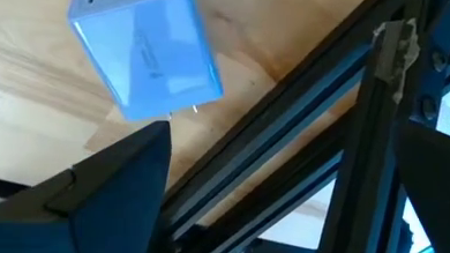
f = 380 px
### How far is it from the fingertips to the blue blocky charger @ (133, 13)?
The distance from the fingertips to the blue blocky charger @ (133, 13) is 2.8 in.

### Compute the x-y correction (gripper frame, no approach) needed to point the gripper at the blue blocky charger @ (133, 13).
In the gripper's frame, pointing the fingers straight at the blue blocky charger @ (133, 13) calls for a shift of 2.1 in to the left and 1.1 in up.

